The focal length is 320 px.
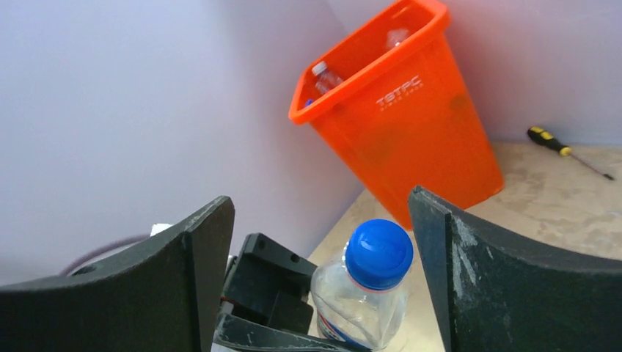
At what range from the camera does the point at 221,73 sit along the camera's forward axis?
67.7cm

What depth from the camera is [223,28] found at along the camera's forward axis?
0.656m

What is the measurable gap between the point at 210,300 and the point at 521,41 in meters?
0.588

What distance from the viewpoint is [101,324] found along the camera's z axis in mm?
66

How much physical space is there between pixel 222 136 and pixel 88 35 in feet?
0.953

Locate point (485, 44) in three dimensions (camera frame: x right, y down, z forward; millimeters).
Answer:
(285, -231, 535)

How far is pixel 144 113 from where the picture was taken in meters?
0.610

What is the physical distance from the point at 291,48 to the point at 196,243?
2.381 feet

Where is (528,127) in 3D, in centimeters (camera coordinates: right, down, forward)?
(41.0, -10.2, 61.2)

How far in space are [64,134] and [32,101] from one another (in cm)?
6.4

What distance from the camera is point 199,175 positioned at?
69.9cm

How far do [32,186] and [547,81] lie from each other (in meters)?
0.884

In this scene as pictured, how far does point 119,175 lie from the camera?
1.998ft

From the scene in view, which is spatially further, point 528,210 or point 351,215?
point 351,215

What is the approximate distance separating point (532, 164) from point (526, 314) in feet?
2.105

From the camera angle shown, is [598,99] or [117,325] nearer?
[117,325]

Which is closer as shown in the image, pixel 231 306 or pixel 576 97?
pixel 231 306

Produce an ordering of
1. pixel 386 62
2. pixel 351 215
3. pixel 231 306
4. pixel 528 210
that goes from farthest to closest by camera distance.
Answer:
1. pixel 351 215
2. pixel 528 210
3. pixel 386 62
4. pixel 231 306

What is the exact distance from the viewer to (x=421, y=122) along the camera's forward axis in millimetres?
488

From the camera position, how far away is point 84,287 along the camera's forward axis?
0.061 m

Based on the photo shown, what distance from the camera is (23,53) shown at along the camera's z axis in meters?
0.490

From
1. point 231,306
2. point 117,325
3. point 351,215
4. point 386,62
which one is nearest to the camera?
point 117,325

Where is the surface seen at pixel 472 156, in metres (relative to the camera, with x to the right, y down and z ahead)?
(0.262, -0.041, 0.537)
